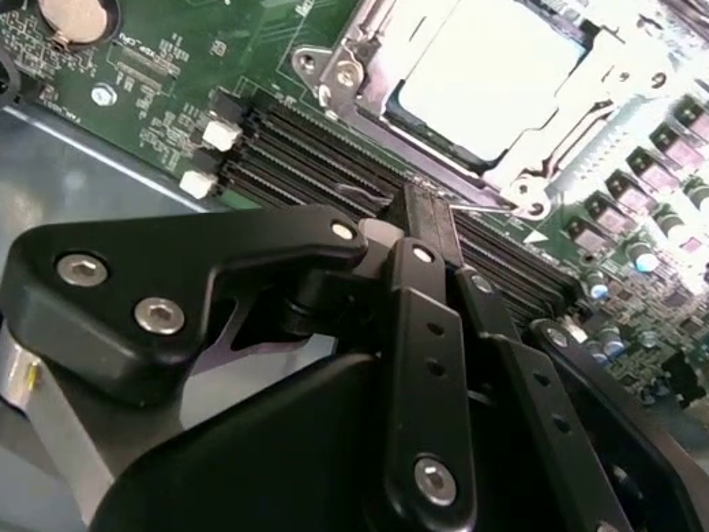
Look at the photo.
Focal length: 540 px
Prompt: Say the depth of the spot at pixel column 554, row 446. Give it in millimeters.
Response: Roughly 77 millimeters

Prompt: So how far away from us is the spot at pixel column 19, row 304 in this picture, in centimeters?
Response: Roughly 7.1 centimeters

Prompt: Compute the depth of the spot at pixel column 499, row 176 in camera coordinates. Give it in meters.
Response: Roughly 0.180 meters

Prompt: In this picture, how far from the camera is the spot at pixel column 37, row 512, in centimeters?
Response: Roughly 11.0 centimeters

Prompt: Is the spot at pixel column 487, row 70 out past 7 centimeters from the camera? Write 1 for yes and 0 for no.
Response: 1

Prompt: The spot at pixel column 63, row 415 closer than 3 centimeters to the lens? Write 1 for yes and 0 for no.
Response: 0

